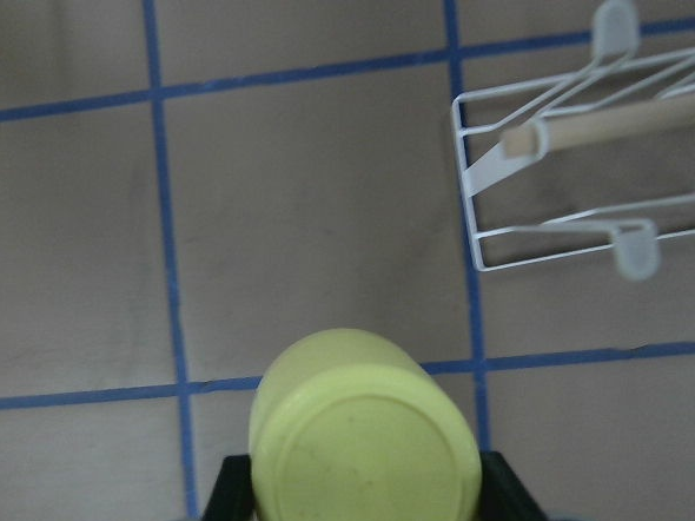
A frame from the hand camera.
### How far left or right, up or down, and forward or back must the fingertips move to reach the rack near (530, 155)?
8.5 cm to the right / 10.6 cm up / 10.5 cm forward

